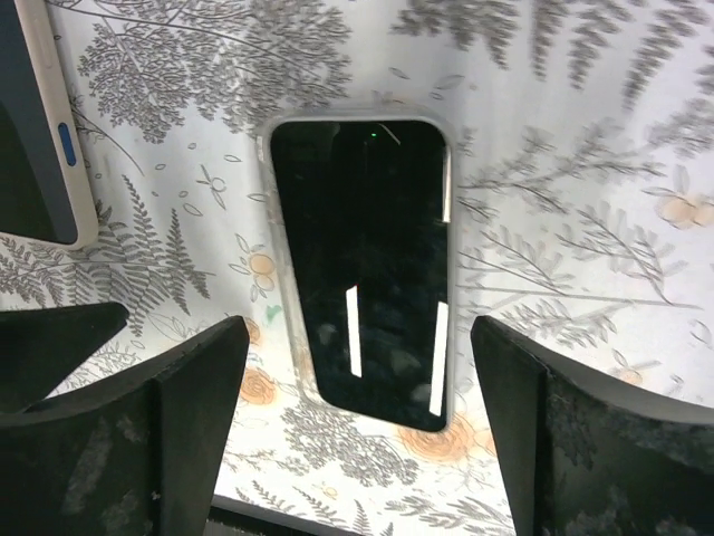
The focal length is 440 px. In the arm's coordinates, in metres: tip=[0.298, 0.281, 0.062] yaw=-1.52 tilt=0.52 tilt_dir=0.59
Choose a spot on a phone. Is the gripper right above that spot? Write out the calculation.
Phone: at (46, 192)
Going straight down, the gripper lands at: (388, 273)
Offset right in the image ≈ -0.164 m
Offset up in the image ≈ 0.031 m
Image right, in the arm's axes = (cos(yaw), sin(yaw)) = (cos(-1.52), sin(-1.52)) = (0.051, -0.999)
Image up, in the arm's axes = (-sin(yaw), cos(yaw)) = (0.999, 0.051)
Move = offset right · image right + offset up · image up = -0.164 · (0.051, -0.999) + 0.031 · (0.999, 0.051) = (0.023, 0.165) m
Target = tip + move = (0.298, 0.281) + (0.023, 0.165) = (0.321, 0.446) m
Distance to move = √(0.023² + 0.165²) = 0.167 m
Lined up (within 0.02 m)? 0.167 ≥ 0.02, so no
